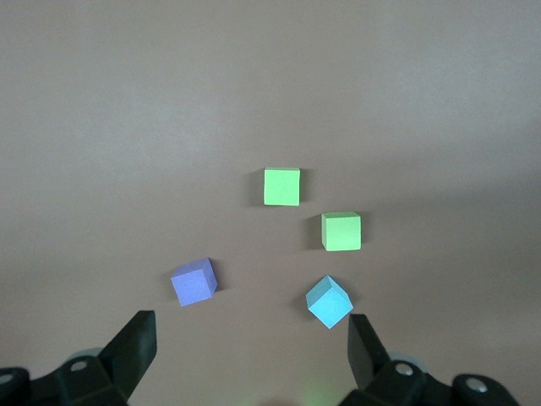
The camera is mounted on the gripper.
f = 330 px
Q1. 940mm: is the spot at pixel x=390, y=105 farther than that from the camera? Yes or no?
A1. no

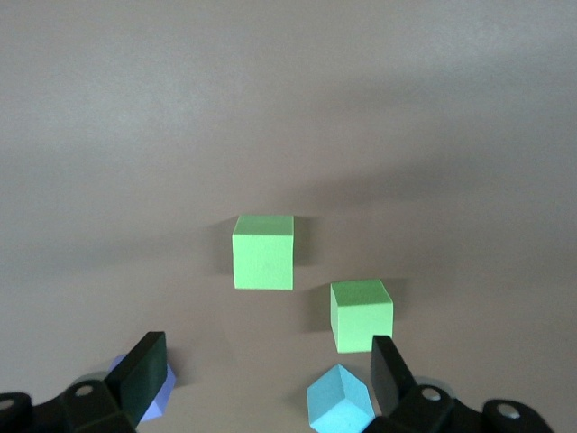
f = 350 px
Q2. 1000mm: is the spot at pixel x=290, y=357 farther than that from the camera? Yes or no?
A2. no

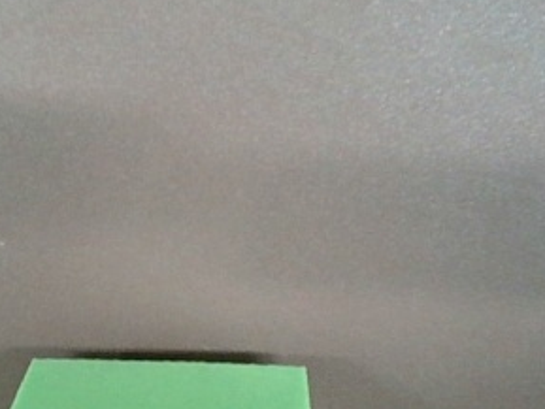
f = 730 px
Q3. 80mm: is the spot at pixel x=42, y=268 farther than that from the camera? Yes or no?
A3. yes

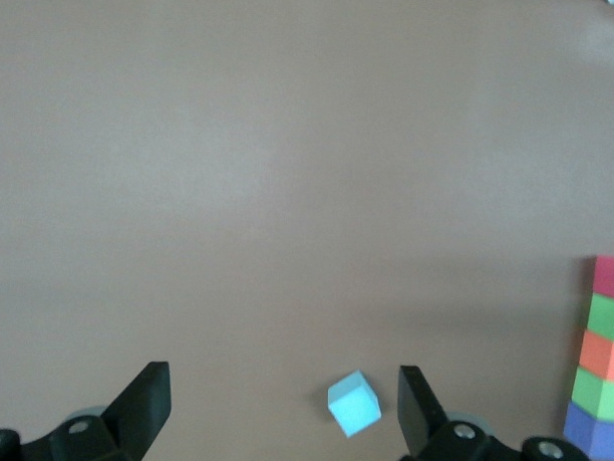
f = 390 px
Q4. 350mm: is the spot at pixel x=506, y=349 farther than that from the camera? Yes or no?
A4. yes

